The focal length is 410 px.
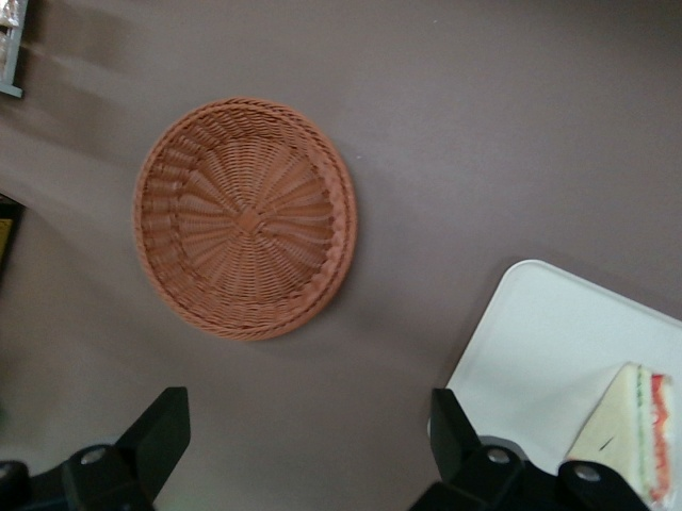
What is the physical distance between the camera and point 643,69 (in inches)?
17.85

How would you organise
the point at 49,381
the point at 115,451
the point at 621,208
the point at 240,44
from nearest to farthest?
the point at 115,451
the point at 621,208
the point at 240,44
the point at 49,381

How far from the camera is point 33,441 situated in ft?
2.153

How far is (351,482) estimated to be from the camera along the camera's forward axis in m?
0.560

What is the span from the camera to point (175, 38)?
1.825 ft

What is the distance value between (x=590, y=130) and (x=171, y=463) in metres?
0.522

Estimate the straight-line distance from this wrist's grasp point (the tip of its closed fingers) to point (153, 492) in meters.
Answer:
0.063

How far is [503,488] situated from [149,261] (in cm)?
52.9

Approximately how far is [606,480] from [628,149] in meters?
0.485

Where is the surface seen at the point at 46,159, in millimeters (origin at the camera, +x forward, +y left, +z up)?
(610, 442, 152)

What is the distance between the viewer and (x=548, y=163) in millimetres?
479

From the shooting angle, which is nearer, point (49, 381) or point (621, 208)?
point (621, 208)

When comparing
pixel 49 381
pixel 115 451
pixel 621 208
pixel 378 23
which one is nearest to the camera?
pixel 115 451

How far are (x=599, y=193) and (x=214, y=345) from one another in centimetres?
52.6

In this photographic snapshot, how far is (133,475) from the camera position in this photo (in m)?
0.110

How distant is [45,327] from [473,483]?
2.408 feet

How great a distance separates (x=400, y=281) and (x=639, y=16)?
1.289 feet

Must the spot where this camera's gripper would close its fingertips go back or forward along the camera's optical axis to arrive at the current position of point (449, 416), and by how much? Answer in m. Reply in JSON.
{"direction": "back", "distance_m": 0.039}

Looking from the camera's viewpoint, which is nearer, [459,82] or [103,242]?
[459,82]

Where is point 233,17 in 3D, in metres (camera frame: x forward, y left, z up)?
(0.538, 0.144, 0.319)

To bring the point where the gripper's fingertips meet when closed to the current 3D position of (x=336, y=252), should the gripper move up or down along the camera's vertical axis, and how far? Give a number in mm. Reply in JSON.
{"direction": "up", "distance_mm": 62}

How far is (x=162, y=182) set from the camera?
1.760 feet

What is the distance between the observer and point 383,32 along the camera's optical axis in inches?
19.81

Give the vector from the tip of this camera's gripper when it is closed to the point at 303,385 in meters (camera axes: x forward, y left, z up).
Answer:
(0.398, 0.043, -0.118)

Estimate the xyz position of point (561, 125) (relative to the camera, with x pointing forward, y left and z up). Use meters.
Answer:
(0.473, -0.250, 0.157)

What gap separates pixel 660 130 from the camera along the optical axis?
45.5cm

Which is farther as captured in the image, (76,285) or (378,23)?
(76,285)
